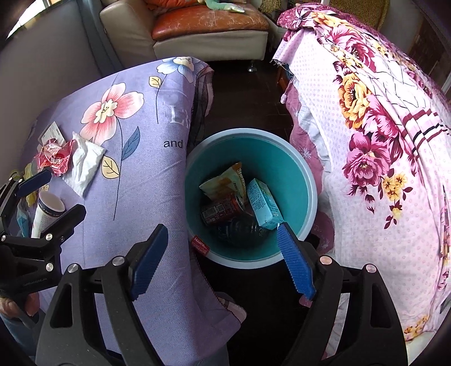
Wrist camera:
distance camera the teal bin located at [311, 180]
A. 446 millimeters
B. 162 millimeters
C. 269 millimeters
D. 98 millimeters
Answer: C. 269 millimeters
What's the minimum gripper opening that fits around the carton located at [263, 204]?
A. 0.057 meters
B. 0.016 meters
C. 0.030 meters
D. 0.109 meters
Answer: A. 0.057 meters
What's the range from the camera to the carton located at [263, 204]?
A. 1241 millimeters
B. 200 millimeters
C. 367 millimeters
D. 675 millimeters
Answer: C. 367 millimeters
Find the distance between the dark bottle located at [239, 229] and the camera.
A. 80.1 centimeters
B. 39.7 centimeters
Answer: B. 39.7 centimeters
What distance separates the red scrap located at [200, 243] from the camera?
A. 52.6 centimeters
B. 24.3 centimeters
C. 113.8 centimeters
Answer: B. 24.3 centimeters
